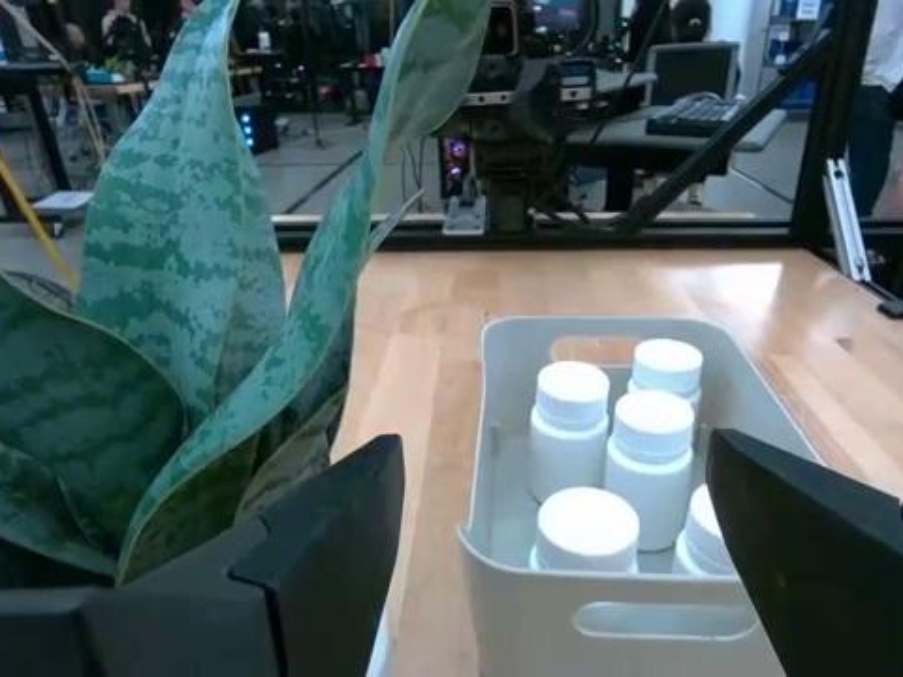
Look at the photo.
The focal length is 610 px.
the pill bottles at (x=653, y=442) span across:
4 cm
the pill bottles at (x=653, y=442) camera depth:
27 cm
